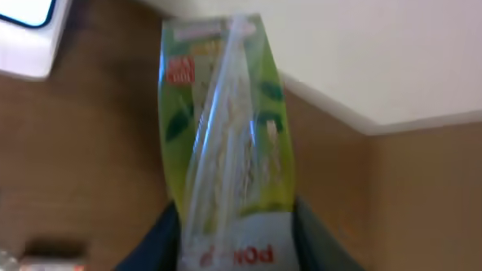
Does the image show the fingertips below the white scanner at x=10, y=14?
Yes.

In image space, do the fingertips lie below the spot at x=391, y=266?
No.

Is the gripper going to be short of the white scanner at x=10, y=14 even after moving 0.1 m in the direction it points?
yes

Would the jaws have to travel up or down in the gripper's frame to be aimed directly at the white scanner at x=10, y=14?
It's up in the gripper's frame.

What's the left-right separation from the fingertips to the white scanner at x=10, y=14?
Looks like 17.9 cm to the left.

